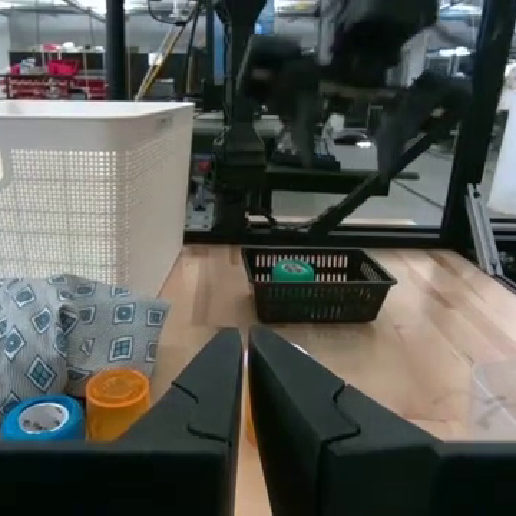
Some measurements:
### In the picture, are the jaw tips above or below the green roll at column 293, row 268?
below

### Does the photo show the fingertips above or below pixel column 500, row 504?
above

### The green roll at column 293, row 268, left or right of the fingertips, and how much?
right 3.5 in

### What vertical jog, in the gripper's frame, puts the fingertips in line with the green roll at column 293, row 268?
down 5.1 in

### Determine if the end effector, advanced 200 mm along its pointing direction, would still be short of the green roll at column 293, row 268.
yes

